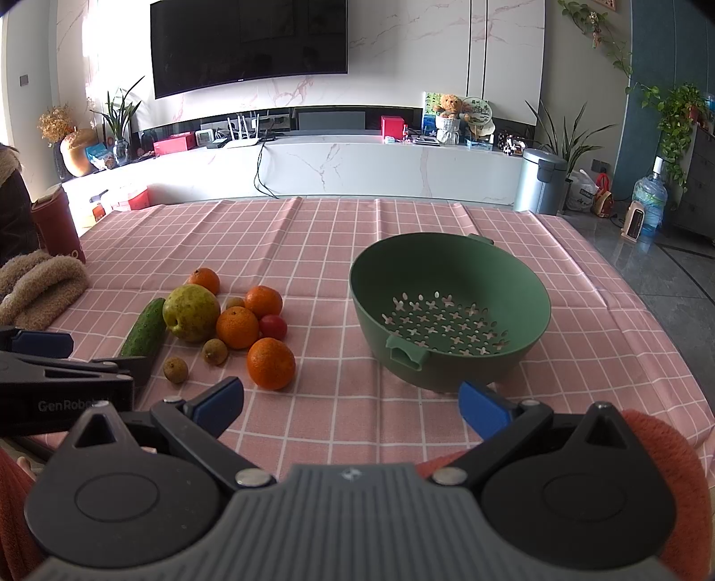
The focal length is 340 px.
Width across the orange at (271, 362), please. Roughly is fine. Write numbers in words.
four centimetres
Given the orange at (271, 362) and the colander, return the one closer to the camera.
the orange
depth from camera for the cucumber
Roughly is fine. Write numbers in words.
thirty centimetres
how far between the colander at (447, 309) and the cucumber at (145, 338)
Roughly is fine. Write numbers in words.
thirty-three centimetres
